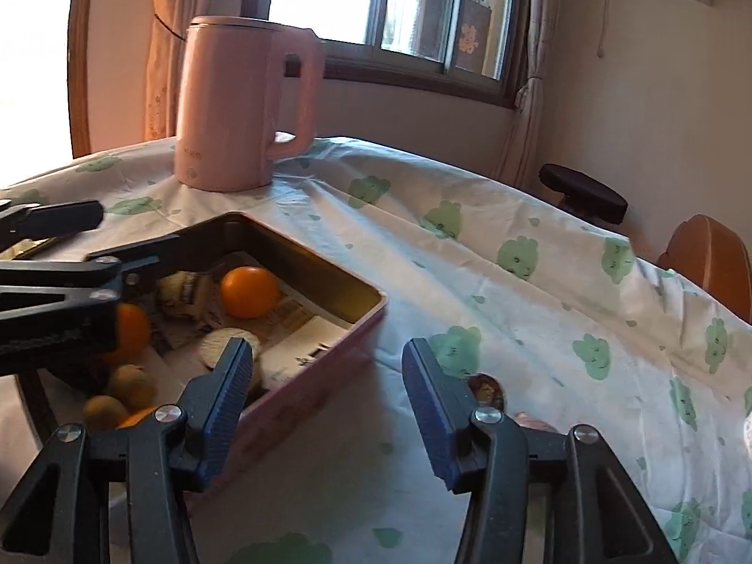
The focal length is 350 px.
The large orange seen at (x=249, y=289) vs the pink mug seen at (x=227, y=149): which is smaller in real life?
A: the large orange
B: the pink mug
A

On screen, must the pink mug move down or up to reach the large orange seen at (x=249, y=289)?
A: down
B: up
A

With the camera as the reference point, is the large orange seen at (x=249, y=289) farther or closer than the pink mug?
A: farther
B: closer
B

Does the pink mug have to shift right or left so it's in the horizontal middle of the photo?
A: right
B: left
A

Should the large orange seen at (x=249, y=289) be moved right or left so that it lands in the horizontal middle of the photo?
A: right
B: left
A

